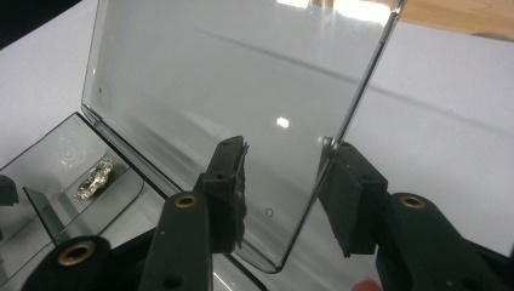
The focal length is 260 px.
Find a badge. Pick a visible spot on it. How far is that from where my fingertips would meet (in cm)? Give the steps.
Where the fingertips would meet: at (277, 160), depth ~ 11.2 cm
Badge: at (93, 178), depth ~ 18.6 cm
Ahead = object depth - fingertip depth = 18.6 - 11.2 = 7.4 cm
Right of the fingertips ~ -12.4 cm
Down from the fingertips ~ 1.7 cm
Total distance = sqrt(ahead**2 + right**2 + down**2) = sqrt(7.4**2 + (-12.4)**2 + 1.7**2) = 14.5 cm
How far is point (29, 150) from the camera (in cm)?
17.6
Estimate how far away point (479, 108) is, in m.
0.171
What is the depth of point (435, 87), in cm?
18.8
